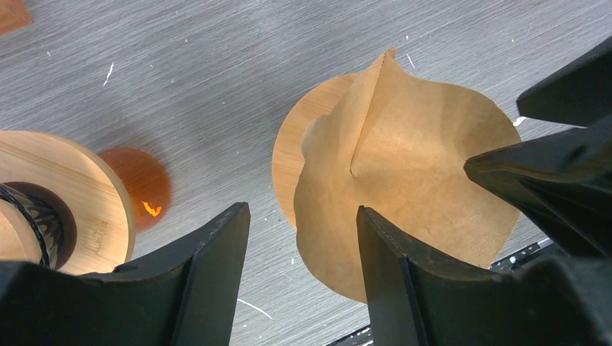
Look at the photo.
How far away does pixel 45,218 sit from the point where this was shot (meters)?
Answer: 0.164 m.
Please report the distance between the lens and pixel 373,136. Answer in meters.
Answer: 0.162 m.
distance from pixel 130,277 to pixel 200,230 (meters)?
Answer: 0.046 m.
